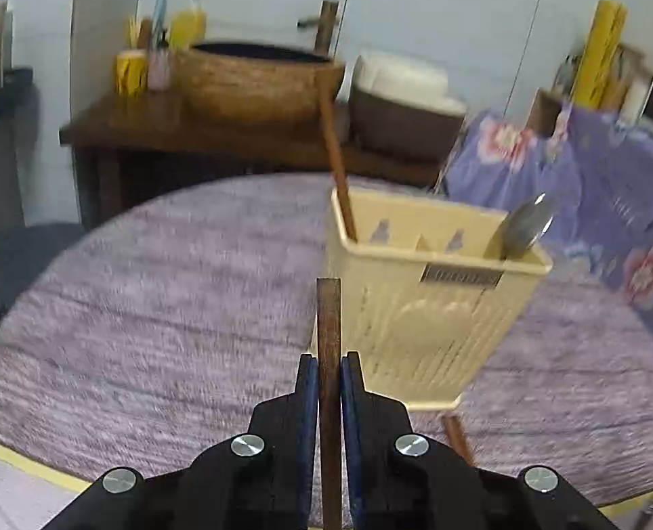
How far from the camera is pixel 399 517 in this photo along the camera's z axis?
6.6cm

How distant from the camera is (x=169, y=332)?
338 millimetres

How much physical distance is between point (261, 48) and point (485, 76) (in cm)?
69.0

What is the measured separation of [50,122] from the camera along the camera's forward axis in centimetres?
71.4

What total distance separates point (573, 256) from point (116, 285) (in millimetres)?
1009

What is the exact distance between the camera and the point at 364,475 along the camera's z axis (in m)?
0.074

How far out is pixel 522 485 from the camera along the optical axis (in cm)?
6.3

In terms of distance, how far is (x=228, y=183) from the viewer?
57.2 centimetres

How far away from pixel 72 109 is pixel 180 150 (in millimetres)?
286

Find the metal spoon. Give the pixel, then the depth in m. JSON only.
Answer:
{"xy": [528, 223], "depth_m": 0.268}

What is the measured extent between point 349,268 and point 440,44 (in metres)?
1.122

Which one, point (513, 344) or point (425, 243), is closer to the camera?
point (425, 243)

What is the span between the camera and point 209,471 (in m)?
0.072

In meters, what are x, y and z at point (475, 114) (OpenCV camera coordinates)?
(0.345, -0.347, 0.874)

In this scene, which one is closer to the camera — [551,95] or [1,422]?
[1,422]

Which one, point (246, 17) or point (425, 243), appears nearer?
point (425, 243)

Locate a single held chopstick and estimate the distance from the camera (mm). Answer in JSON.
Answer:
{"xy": [328, 334], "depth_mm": 119}

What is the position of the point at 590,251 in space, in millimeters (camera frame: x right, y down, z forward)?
(662, -32, 893)

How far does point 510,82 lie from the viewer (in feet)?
3.784
